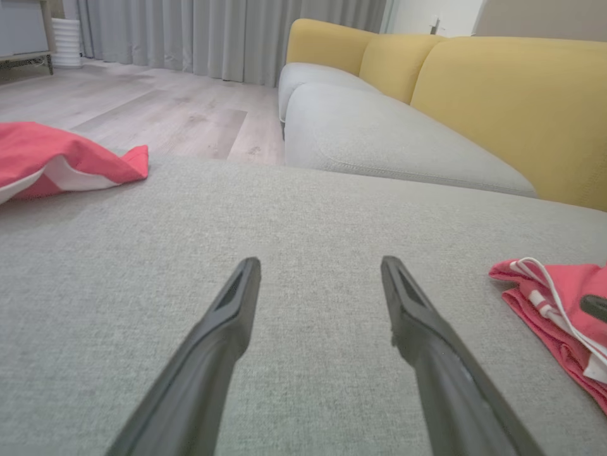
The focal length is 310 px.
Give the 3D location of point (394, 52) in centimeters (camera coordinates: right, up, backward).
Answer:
(55.1, 106.8, -188.4)

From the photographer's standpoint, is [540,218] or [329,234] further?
[540,218]

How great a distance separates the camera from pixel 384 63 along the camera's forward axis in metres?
2.036

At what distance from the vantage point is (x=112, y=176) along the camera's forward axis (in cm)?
29.2

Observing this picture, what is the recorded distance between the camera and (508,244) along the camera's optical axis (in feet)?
1.007

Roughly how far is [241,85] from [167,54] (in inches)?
32.63

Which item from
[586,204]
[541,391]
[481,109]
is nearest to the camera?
[541,391]

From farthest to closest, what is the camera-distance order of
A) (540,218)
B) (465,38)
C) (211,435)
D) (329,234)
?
(465,38) > (540,218) > (329,234) > (211,435)

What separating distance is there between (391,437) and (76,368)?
0.159m

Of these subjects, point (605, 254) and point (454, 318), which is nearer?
point (454, 318)

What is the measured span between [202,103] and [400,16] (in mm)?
1914

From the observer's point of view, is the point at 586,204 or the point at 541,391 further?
the point at 586,204

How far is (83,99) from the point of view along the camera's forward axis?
6.256 ft

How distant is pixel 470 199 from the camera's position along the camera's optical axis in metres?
0.410

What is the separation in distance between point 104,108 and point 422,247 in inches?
82.33

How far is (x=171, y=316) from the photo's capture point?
0.182 m

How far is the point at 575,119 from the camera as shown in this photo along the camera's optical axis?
2.237 ft

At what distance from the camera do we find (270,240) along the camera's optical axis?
0.257m

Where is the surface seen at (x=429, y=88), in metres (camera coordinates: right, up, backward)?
(0.581, 0.644, -1.425)

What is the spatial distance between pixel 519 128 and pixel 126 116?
1860 mm

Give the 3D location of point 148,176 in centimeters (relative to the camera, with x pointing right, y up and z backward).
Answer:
(-16.3, 5.4, -33.6)

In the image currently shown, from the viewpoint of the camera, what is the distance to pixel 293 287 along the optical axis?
214 mm

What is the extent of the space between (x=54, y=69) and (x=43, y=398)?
3.287m
